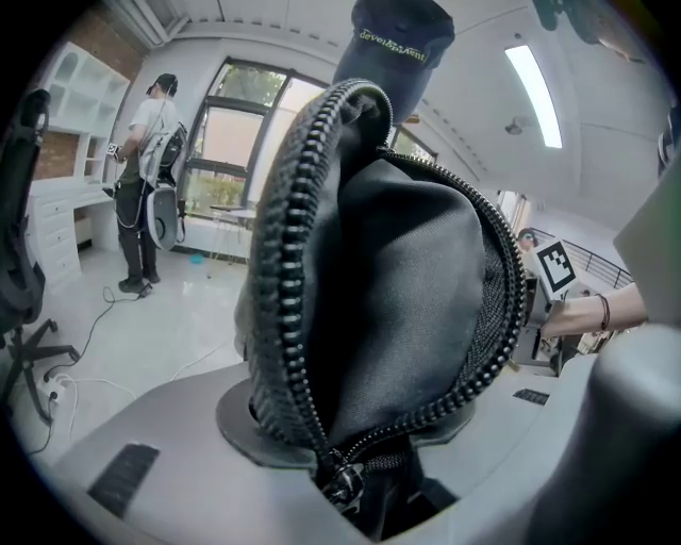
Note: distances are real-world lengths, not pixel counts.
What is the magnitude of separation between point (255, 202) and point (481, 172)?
3.991 meters

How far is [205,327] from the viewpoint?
0.823 meters

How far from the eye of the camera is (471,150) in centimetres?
194.6

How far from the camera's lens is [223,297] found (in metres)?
1.136

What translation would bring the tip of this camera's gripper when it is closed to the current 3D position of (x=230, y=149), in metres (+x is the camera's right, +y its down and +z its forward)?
(-1.369, -1.499, 1.292)

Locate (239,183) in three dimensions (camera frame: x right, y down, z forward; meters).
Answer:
(-1.265, -1.054, 1.603)

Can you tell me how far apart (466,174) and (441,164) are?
2.179 feet

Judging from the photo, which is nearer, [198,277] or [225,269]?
[198,277]

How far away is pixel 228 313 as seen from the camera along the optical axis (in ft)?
3.320

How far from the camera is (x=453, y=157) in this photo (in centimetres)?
207.9

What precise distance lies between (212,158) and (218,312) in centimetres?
182.7

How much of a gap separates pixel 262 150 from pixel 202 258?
4.695ft

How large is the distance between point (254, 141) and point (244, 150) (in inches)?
7.00

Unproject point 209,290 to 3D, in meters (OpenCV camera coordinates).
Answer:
(-1.149, 0.165, 1.122)

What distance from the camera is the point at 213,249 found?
152.4 centimetres

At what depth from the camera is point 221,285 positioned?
4.088 ft

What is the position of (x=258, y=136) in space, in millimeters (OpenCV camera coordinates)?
(-999, -1547, 1401)

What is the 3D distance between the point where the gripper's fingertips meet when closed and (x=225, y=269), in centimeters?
187.3

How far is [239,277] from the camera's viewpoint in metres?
1.480

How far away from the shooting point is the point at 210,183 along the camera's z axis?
1470mm

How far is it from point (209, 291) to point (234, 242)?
2.282 ft
